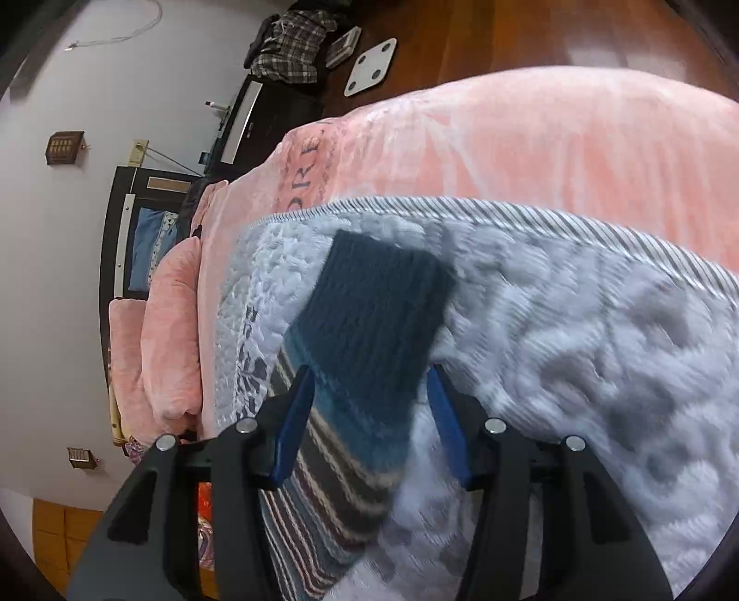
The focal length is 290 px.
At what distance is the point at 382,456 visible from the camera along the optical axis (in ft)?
0.46

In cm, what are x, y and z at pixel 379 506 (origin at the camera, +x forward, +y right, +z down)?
(13.5, 0.5, 11.9)

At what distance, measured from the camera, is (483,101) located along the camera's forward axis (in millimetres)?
119

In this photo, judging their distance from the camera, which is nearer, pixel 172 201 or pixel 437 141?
pixel 437 141

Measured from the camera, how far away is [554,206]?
9.3cm

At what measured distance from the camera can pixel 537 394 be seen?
0.09 meters

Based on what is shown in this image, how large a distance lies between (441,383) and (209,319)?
62.5cm

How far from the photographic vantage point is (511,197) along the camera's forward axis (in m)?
0.11

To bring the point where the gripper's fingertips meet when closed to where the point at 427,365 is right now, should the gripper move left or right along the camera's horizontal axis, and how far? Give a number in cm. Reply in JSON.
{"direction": "right", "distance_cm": 2.5}

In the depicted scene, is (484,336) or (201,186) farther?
(201,186)

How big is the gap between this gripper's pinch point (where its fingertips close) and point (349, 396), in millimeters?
38

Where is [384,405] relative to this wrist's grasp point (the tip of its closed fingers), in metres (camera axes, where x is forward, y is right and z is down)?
(0.012, 0.006, 0.016)

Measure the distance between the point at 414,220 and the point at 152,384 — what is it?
0.84m

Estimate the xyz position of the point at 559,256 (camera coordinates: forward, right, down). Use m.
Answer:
(0.088, 0.071, -0.018)

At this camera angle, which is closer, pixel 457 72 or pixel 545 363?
pixel 545 363

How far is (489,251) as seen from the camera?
0.371ft

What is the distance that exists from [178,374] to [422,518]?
0.74m

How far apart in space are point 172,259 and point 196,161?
822 millimetres

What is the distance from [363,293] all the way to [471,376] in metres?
0.08

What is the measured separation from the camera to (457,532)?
9.4cm

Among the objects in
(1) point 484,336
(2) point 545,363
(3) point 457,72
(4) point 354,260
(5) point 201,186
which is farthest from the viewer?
(5) point 201,186

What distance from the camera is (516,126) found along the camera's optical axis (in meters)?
0.11

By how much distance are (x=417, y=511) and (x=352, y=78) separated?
1.46 metres

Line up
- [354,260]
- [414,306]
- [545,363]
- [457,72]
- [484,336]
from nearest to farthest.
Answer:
[545,363]
[484,336]
[414,306]
[354,260]
[457,72]

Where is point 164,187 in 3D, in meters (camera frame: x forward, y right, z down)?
(1.074, -1.061, -0.598)

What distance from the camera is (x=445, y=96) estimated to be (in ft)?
0.46

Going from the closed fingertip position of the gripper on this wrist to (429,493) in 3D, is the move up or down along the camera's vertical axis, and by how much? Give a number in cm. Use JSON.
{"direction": "down", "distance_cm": 5.6}
